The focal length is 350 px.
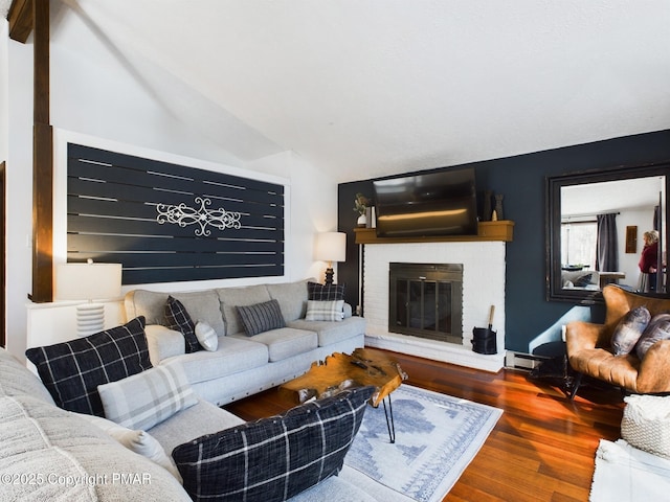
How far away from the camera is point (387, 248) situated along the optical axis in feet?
16.2

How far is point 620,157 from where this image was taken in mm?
3389

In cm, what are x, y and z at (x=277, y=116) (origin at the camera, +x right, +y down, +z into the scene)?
(-63, -149, 388)

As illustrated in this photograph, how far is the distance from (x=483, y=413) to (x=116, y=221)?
362 cm

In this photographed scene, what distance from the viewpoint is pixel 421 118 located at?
11.6 ft

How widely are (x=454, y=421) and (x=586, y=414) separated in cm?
110

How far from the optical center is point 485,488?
193 cm

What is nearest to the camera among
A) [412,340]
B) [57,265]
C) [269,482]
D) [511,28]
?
[269,482]

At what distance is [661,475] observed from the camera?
78.6 inches

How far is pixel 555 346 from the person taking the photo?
370 cm

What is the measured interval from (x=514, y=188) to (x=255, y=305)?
3150 mm

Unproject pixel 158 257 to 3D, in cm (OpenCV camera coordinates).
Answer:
(-179, 7, 356)

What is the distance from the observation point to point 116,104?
12.7 ft

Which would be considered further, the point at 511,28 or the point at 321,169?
the point at 321,169

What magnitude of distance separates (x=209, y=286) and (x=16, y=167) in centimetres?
197

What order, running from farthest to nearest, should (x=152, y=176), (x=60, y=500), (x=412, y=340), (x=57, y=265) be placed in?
(x=412, y=340) > (x=152, y=176) > (x=57, y=265) > (x=60, y=500)

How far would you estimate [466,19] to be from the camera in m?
2.32

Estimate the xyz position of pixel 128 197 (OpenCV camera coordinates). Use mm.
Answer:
(-1970, -514, 3348)

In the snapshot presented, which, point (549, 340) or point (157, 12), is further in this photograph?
point (549, 340)

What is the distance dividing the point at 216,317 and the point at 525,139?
361cm

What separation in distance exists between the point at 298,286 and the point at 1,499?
3965 mm

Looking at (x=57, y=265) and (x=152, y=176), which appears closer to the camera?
(x=57, y=265)

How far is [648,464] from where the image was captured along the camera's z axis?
209 centimetres
